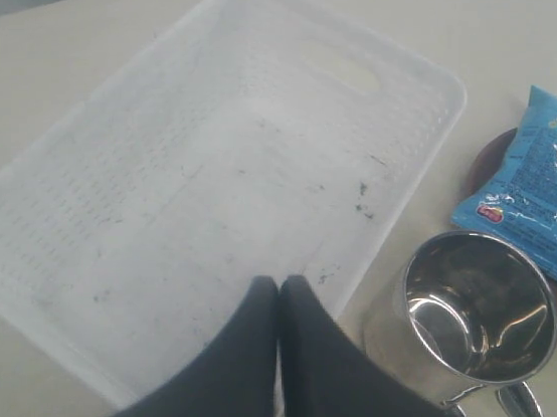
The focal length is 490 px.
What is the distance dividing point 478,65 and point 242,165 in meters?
0.212

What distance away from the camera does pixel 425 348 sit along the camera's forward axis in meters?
0.202

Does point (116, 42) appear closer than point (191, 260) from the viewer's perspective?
No

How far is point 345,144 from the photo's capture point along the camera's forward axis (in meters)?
0.332

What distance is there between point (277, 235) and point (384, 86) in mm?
108

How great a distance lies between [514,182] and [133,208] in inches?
9.02

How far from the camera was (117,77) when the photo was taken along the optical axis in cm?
23.8

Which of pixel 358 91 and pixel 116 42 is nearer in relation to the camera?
pixel 358 91

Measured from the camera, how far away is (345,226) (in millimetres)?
308

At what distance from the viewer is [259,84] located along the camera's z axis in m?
0.335

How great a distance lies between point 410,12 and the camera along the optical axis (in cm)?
41.1

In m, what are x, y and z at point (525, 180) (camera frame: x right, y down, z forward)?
(0.148, -0.017, 0.298)

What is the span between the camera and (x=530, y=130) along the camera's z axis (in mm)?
314

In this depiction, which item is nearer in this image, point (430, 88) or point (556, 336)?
point (556, 336)

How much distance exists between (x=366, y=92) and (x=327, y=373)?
24.2cm

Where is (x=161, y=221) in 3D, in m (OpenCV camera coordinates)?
(-0.070, 0.008, 0.298)

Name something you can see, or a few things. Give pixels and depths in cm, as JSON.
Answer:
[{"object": "basket", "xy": [214, 173], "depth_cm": 31.6}]

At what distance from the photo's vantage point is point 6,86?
33.5 cm
